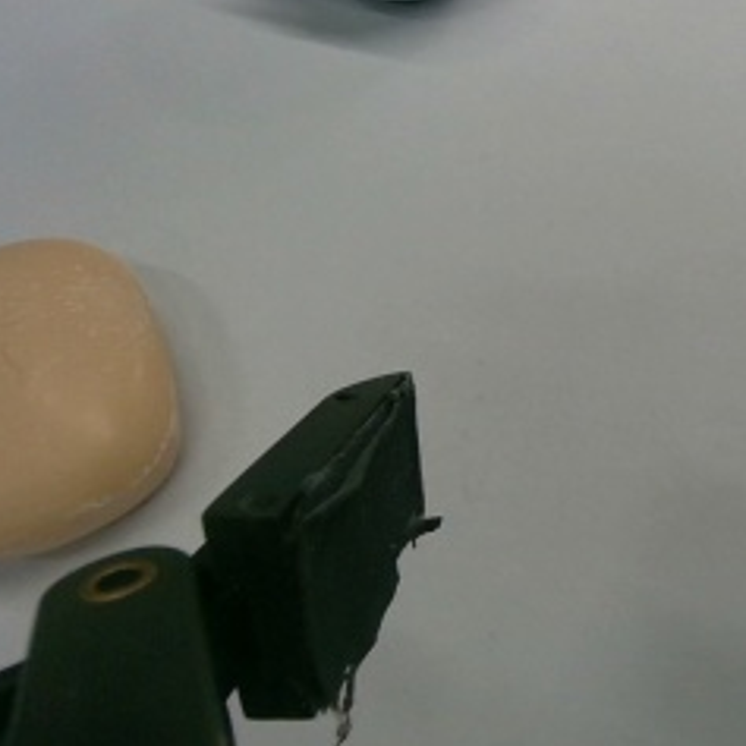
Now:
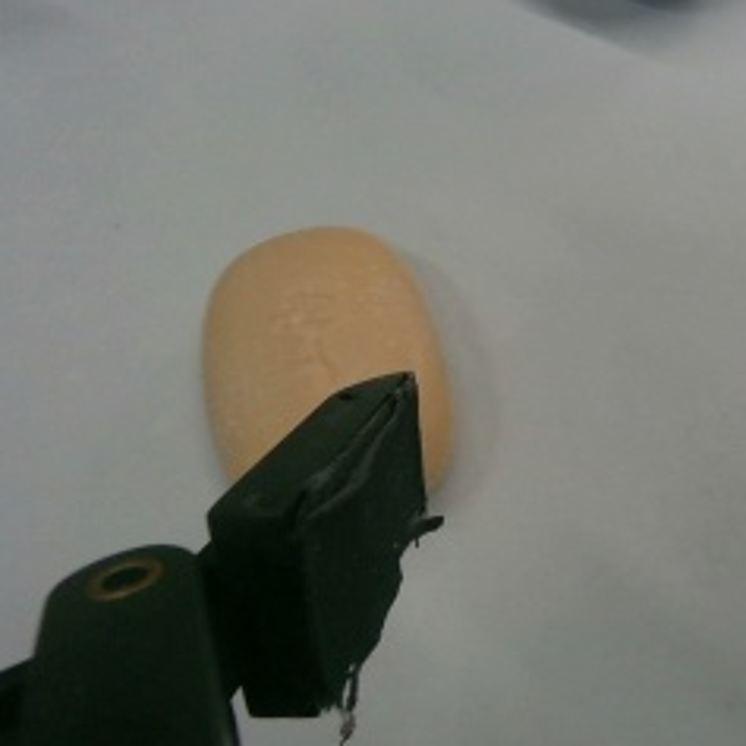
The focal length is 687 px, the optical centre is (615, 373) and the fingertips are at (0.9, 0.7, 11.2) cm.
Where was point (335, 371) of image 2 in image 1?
[20, 370]
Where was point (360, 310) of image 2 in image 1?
[58, 310]
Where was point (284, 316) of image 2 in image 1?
out of view
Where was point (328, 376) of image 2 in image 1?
[12, 376]
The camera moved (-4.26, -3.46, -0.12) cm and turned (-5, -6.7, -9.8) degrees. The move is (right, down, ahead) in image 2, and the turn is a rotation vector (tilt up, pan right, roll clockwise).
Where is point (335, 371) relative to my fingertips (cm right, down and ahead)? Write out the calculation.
Same point in image 1: (20, 370)
Lens distortion: small
With the camera's turn undone = (20, 370) rotated by (5, 6.7, 9.8) degrees = (156, 226)
Parallax in x = 156 - 335 = -179 px
Pixels from centre = 156 - 615 = -459 px
Depth = (focal length * move right - pixels from centre * move ahead) / parallax = (687 * (-4.26) - (-459) * (-0.12)) / (-179) = (-2926.62 - 55.08) / (-179) = -2981.7 / (-179) = 16.7 cm
Right of the camera = (x - centre x) * depth / focal length = (335 - 615) * 16.7 / 687 = -6.8 cm
Down from the camera = (y - centre y) * depth / focal length = (371 - 373) * 16.7 / 687 = 0.0 cm
Offset = (right, down, depth) - fingertips = (-6.8, 0.0, 16.7) - (0.9, 0.7, 11.2) = (-7.7, -0.7, 5.5) cm
Between the fingers? no
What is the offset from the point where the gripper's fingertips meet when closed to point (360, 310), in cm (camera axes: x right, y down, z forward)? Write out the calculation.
Same point in image 1: (58, 310)
Lens distortion: small
With the camera's turn undone = (58, 310) rotated by (5, 6.7, 9.8) degrees = (194, 175)
Parallax in x = 194 - 360 = -166 px
Pixels from centre = 194 - 615 = -421 px
Depth = (focal length * move right - pixels from centre * move ahead) / parallax = (687 * (-4.26) - (-421) * (-0.12)) / (-166) = (-2926.62 - 50.52) / (-166) = -2977.14 / (-166) = 17.9 cm
Right of the camera = (x - centre x) * depth / focal length = (360 - 615) * 17.9 / 687 = -6.6 cm
Down from the camera = (y - centre y) * depth / focal length = (310 - 373) * 17.9 / 687 = -1.6 cm
Offset = (right, down, depth) - fingertips = (-6.6, -1.6, 17.9) - (0.9, 0.7, 11.2) = (-7.5, -2.3, 6.7) cm
Between the fingers? no
